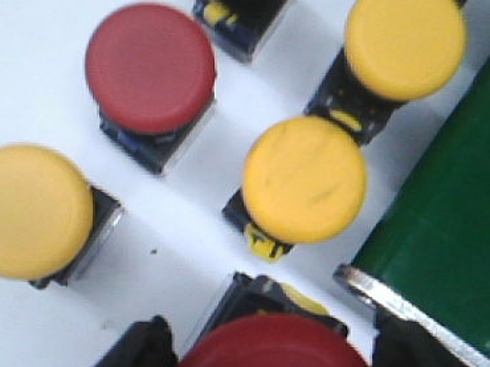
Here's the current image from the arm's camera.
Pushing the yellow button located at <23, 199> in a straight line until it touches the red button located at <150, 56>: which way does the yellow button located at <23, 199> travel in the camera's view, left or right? right
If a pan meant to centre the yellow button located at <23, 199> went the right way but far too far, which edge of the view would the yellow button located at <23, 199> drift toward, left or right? right
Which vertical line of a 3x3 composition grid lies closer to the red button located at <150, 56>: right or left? left
